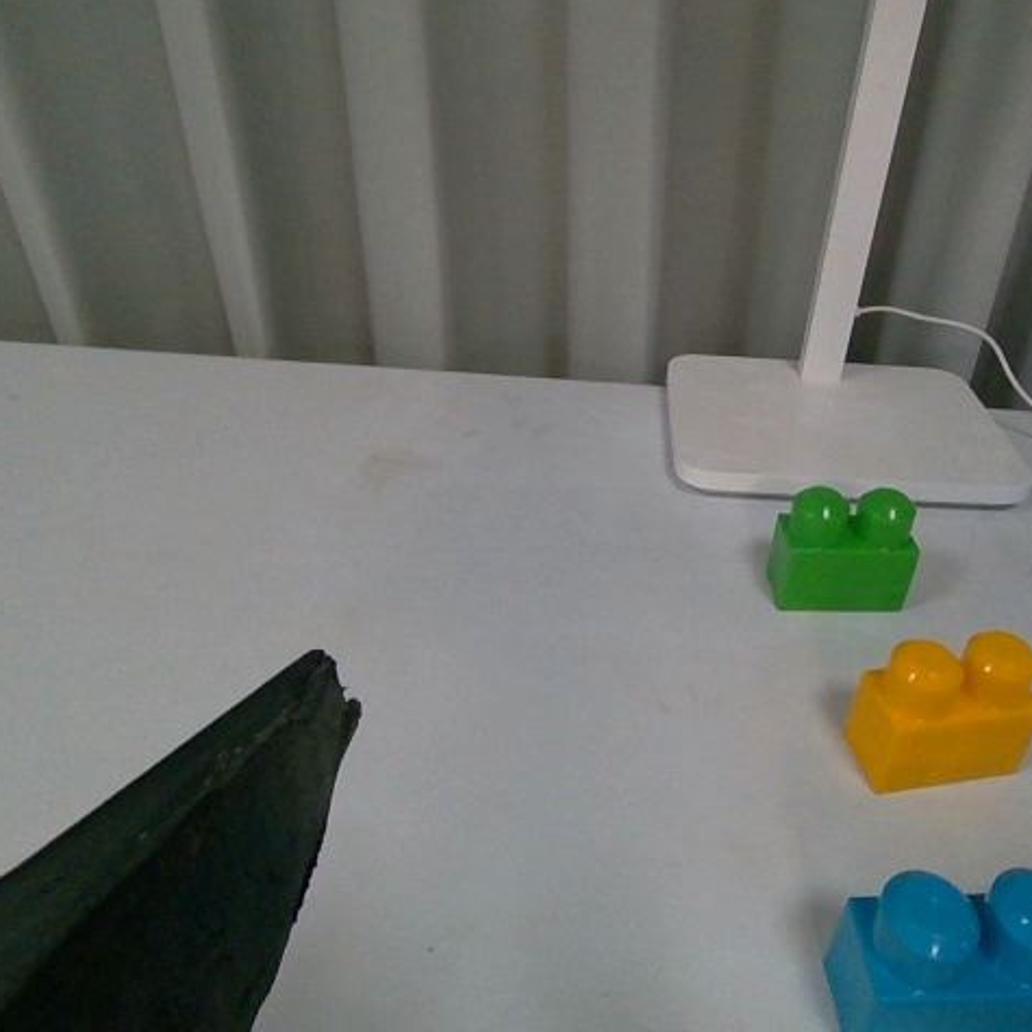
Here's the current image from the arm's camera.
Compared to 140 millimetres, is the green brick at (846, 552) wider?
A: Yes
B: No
B
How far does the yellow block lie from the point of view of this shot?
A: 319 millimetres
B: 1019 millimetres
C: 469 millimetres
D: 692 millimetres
A
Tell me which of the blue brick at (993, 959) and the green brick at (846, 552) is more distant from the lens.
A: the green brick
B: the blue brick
A
